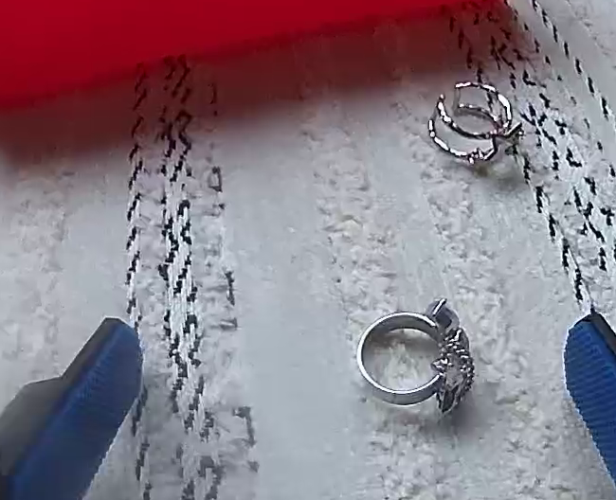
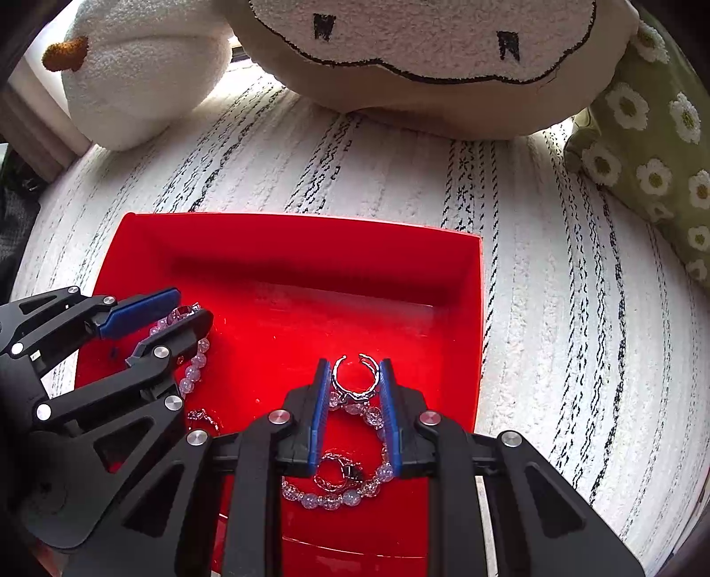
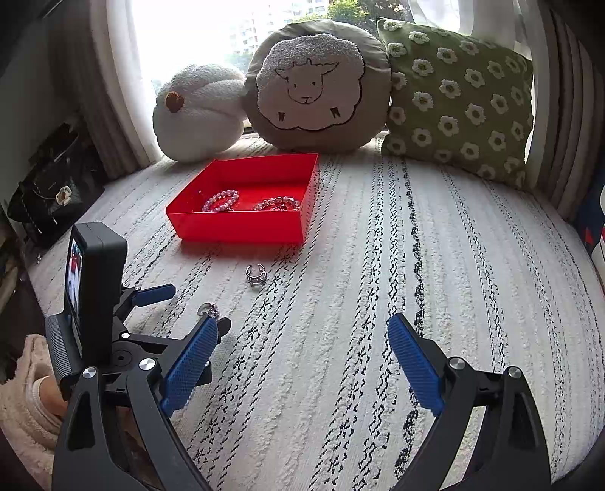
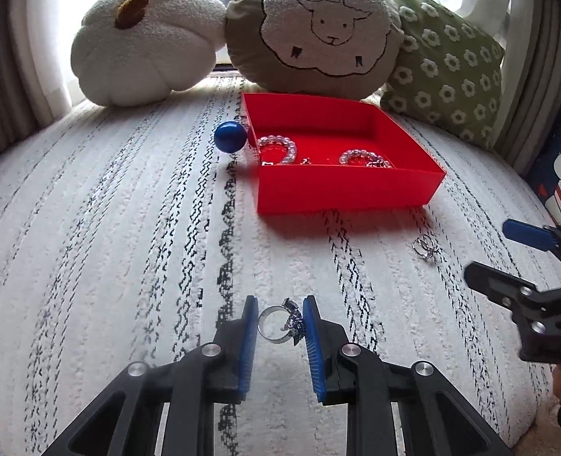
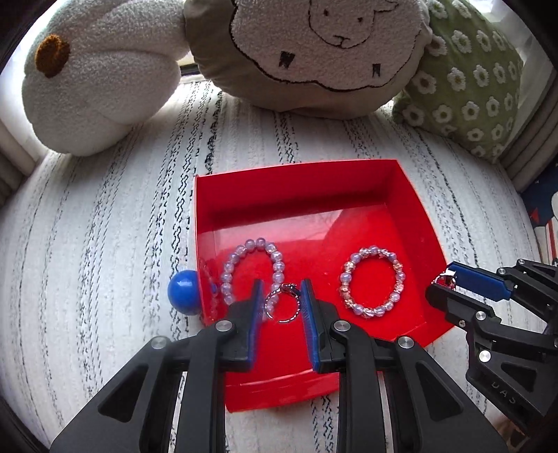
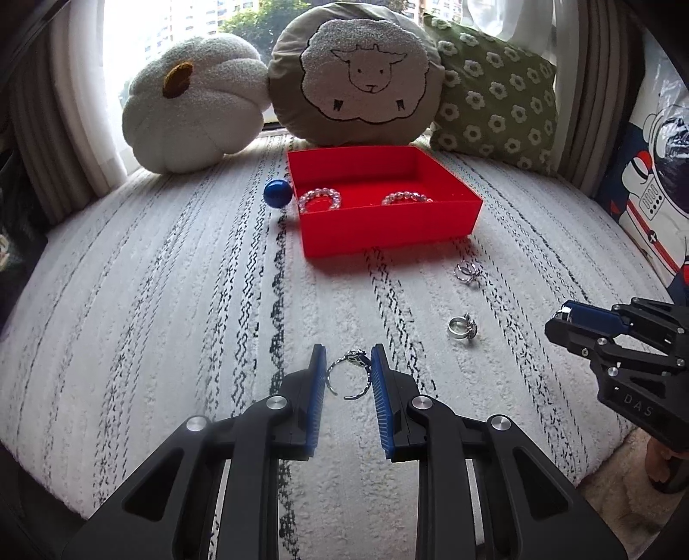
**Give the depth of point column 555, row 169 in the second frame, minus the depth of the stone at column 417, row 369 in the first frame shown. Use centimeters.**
5.7cm

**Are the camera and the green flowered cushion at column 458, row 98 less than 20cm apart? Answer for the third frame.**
No

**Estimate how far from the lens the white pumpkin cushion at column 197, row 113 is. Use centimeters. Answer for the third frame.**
47.4cm

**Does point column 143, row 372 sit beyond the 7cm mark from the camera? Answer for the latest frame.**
Yes

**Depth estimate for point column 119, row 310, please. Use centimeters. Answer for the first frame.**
13.4cm

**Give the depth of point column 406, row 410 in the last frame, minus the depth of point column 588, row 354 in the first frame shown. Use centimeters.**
-2.6cm

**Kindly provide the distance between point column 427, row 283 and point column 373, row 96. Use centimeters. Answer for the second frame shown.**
14.9cm

